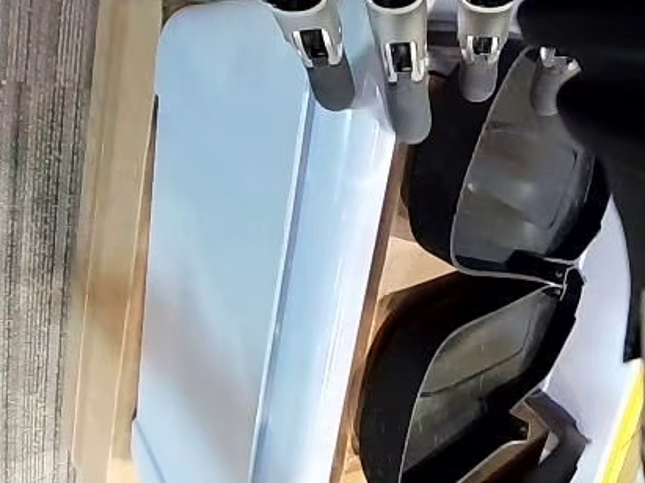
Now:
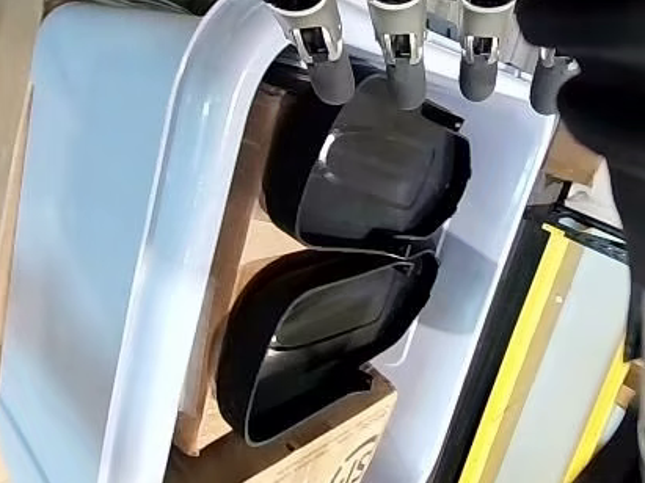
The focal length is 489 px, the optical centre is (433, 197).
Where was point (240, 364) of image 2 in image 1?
[385, 417]
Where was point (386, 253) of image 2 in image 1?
[539, 273]
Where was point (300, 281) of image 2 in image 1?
[444, 314]
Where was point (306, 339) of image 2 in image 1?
[450, 380]
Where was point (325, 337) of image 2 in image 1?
[470, 376]
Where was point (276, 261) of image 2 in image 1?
[416, 291]
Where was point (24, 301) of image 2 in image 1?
[156, 329]
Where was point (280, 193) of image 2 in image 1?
[426, 209]
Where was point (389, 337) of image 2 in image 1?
[538, 370]
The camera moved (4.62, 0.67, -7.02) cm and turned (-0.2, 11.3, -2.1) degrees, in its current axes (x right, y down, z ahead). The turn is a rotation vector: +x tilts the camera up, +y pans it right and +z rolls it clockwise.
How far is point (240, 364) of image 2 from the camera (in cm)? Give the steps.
In image 1: (385, 417)
Lens distortion: small
Without the rotation = (385, 417) rotated by (0.2, -11.3, 2.1) degrees = (276, 420)
Parallax in y = 420 - 364 = 56 px
Pixels from centre = 420 - 197 = 223 px
Depth = (focal length * move down - pixels from centre * move ahead) / parallax = (489 * 0.67 - 223 * (-7.02)) / 56 = (327.63 - (-1565.46)) / 56 = 1893.09 / 56 = 33.8 cm
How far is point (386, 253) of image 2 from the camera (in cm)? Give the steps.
In image 1: (539, 273)
Lens distortion: small
Without the rotation = (539, 273) rotated by (0.2, -11.3, 2.1) degrees = (438, 272)
Parallax in x = 438 - 386 = 52 px
Pixels from centre = 438 - 433 = 5 px
Depth = (focal length * move right - pixels from centre * move ahead) / parallax = (489 * 4.62 - 5 * (-7.02)) / 52 = (2259.18 - (-35.1)) / 52 = 2294.28 / 52 = 44.1 cm
